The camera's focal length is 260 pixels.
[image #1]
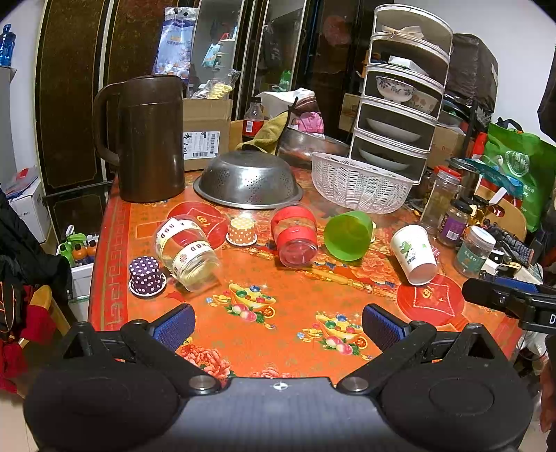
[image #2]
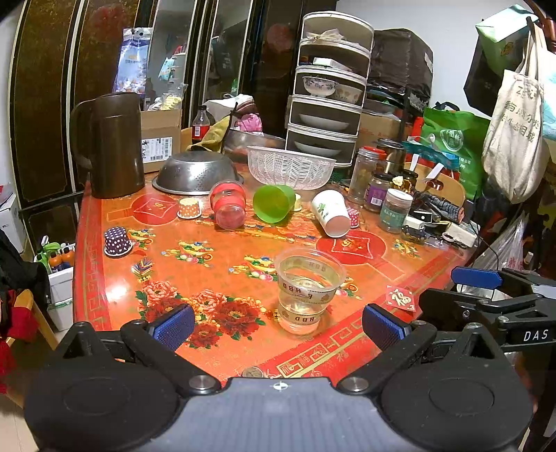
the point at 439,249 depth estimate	51.2 centimeters
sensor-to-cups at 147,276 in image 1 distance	27.0 centimeters
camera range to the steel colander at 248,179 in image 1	50.0 centimeters
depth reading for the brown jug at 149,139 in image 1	42.1 centimeters
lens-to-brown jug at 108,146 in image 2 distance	47.6 centimeters
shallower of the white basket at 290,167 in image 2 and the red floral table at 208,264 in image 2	The red floral table
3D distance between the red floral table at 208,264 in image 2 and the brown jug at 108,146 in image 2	40.6 centimeters
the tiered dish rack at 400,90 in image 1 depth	49.6 centimeters
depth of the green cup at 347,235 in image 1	37.7 centimeters
